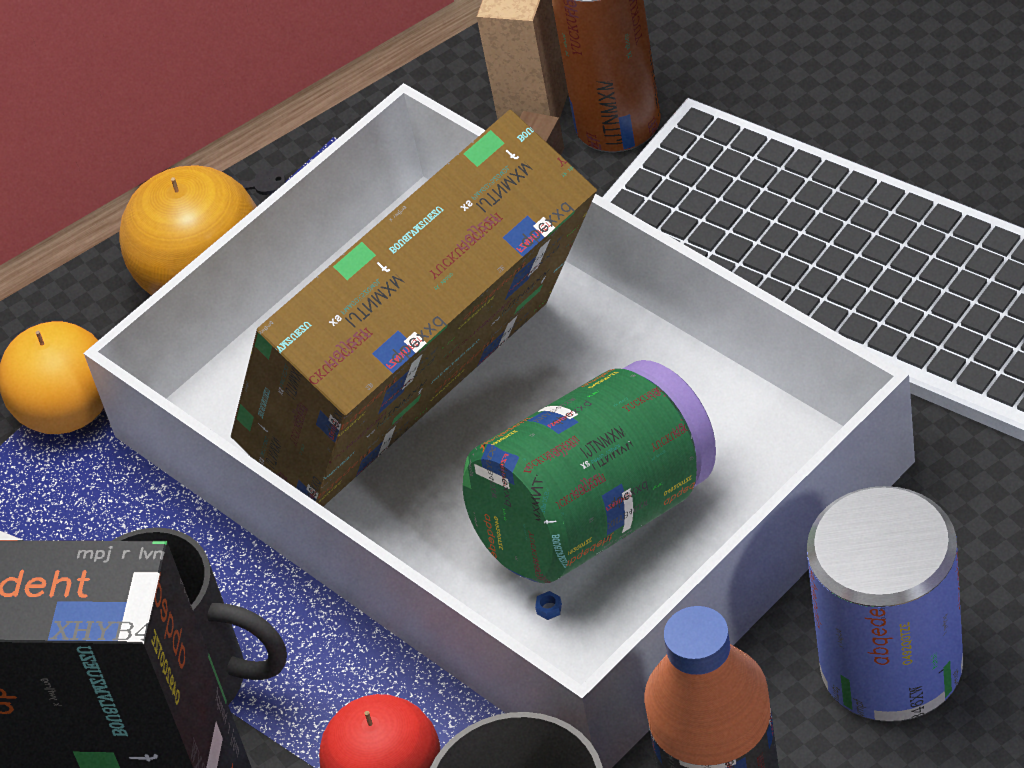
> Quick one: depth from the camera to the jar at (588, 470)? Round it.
I'd say 1.6 m.
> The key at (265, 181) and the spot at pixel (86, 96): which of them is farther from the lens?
The spot at pixel (86, 96), by depth.
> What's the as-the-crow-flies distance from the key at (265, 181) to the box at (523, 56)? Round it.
Looks like 0.2 m.
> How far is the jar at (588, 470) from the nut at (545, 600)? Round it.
I get 0.1 m.
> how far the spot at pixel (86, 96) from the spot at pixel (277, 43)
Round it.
Somewhere around 0.2 m.
